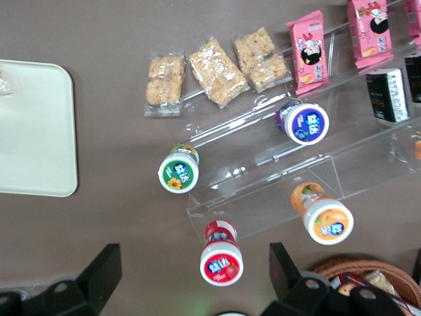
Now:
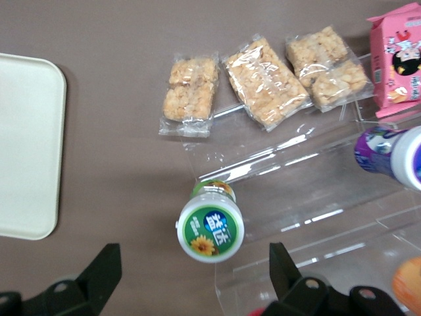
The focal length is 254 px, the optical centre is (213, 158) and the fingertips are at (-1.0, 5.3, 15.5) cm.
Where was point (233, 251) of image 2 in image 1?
[192, 185]
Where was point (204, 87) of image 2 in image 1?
[174, 79]
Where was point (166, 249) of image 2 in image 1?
[158, 197]
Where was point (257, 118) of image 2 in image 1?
[213, 100]
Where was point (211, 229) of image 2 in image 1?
[178, 173]
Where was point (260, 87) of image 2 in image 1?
[214, 77]
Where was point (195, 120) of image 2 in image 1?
[169, 104]
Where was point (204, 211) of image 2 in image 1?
[173, 163]
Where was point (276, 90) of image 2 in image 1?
[225, 79]
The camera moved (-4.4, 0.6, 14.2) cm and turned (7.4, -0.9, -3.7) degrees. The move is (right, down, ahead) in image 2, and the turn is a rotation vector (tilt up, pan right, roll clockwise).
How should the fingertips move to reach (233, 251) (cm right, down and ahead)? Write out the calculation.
In image 1: (192, 185)
Lens distortion: small
With the camera's turn undone = (192, 185) rotated by (-7.4, 0.9, 3.7) degrees = (193, 217)
Disparity in x = 193 - 233 = -40 px
Pixels from centre = 193 - 213 = -20 px
Depth = (focal length · move right - pixels from centre · move ahead) / disparity = (254 · (-4.4) - (-20) · 14.2) / (-40) = (-1117.6 - (-284)) / (-40) = -833.6 / (-40) = 20.8 cm
Right of the camera = (x - centre x) · depth / focal length = (233 - 213) · 20.8 / 254 = 1.6 cm
Down from the camera = (y - centre y) · depth / focal length = (251 - 158) · 20.8 / 254 = 7.6 cm
From the fingertips = (right, down, depth) - fingertips = (1.6, 7.6, 20.8) - (-1.0, 5.3, 15.5) = (2.6, 2.3, 5.3) cm
If I closed now, would that point be between the fingertips? no
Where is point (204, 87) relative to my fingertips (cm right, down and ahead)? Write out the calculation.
In image 1: (174, 79)
Lens distortion: small
With the camera's turn undone = (174, 79) rotated by (-7.4, 0.9, 3.7) degrees = (183, 112)
Disparity in y = 112 - 87 = 25 px
Pixels from centre = 112 - 158 = -46 px
Depth = (focal length · move down - pixels from centre · move ahead) / disparity = (254 · 0.6 - (-46) · 14.2) / 25 = (152.4 - (-653.2)) / 25 = 805.6 / 25 = 32.2 cm
Right of the camera = (x - centre x) · depth / focal length = (204 - 213) · 32.2 / 254 = -1.1 cm
Down from the camera = (y - centre y) · depth / focal length = (87 - 158) · 32.2 / 254 = -9.0 cm
From the fingertips = (right, down, depth) - fingertips = (-1.1, -9.0, 32.2) - (-1.0, 5.3, 15.5) = (-0.1, -14.3, 16.7) cm
If I closed now, would that point be between the fingertips? no
